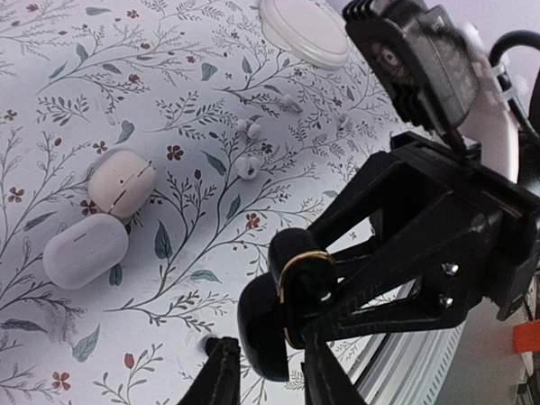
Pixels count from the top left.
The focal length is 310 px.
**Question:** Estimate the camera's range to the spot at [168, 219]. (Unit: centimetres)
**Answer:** Roughly 24.4 centimetres.

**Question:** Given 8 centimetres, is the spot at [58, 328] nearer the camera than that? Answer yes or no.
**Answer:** no

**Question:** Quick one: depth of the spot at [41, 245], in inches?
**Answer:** It's 7.1 inches away.

